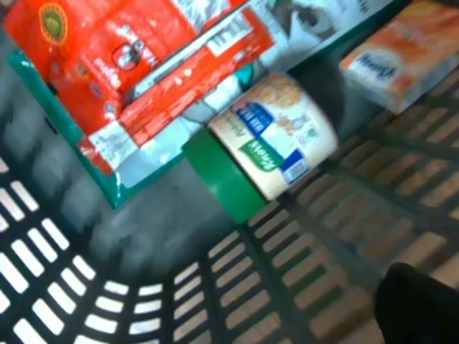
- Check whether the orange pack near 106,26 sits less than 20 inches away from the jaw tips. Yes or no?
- Yes.
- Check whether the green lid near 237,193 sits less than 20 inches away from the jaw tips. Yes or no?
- Yes.
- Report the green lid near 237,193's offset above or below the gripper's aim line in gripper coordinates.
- Down by 3.2 inches.
